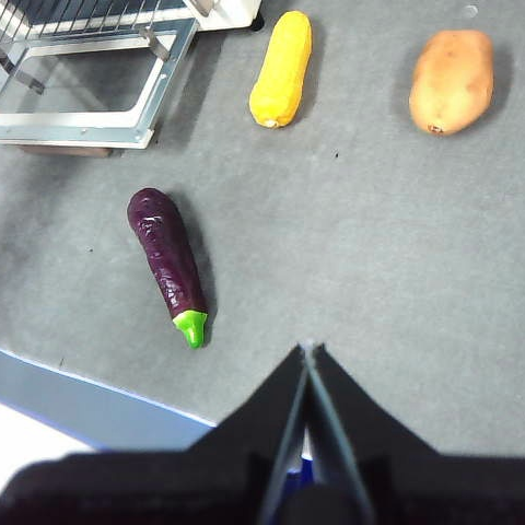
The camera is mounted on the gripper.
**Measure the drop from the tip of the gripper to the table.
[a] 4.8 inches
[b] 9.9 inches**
b

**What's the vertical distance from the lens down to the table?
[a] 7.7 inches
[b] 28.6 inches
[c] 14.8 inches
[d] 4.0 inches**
c

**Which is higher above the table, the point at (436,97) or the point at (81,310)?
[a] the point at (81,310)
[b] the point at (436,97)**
b

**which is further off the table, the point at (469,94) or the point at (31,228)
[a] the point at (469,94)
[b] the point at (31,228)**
a

